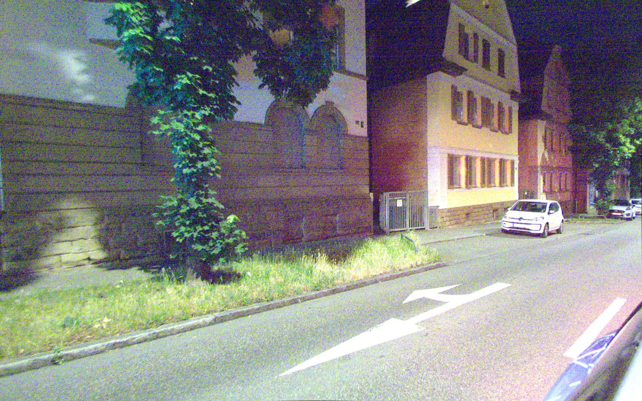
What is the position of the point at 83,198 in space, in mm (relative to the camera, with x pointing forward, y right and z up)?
(6241, -4389, -27)

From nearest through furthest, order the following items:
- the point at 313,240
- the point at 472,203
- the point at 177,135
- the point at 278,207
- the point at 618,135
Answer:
the point at 177,135
the point at 278,207
the point at 313,240
the point at 472,203
the point at 618,135

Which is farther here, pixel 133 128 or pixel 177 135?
pixel 133 128

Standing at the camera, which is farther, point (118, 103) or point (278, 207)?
point (278, 207)

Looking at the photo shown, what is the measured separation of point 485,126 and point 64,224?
18.0m

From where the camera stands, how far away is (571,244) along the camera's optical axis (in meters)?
10.9

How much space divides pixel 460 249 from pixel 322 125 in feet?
17.9

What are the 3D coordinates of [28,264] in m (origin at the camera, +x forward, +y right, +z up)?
(5.73, -4.97, -1.13)

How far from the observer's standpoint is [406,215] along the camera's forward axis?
13.1 meters

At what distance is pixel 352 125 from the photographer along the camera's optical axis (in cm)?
1097

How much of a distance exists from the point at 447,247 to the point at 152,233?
7.91 meters

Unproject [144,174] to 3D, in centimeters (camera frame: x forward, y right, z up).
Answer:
(695, -360, 44)

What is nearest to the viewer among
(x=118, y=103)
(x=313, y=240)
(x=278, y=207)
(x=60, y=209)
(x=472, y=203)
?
(x=60, y=209)

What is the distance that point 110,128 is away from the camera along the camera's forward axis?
6.52 m

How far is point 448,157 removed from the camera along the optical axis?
14920mm

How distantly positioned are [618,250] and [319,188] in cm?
883

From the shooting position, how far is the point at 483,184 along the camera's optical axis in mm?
17272

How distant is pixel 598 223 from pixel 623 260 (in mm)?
15004

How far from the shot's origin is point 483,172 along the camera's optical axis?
1726 centimetres

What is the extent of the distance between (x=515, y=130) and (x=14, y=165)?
22519 millimetres

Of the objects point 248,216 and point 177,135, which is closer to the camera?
point 177,135

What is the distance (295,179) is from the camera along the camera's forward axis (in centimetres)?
944

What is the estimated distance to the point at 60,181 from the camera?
19.8 feet
